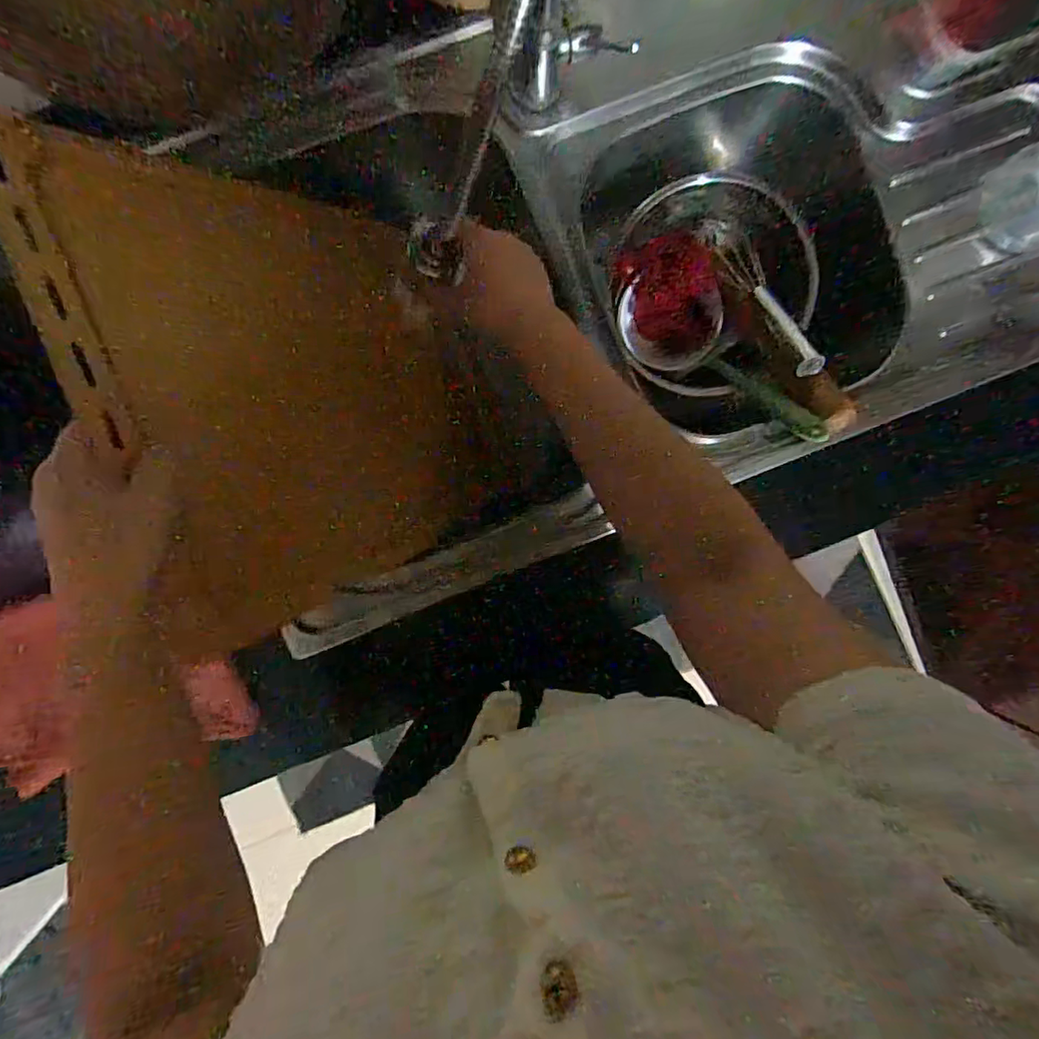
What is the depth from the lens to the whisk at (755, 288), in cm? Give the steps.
Opposite edges: (714, 230), (811, 376)
True size parallel to the image plane ≈ 17.3 cm
Apparent size = √((811 − 714)² + (376 − 230)²) = 175 px
Focal length ≈ 570 px
Distance from the camera = focal length × true size ÷ apparent size = 570 × 17.3 ÷ 175 = 56.3 cm
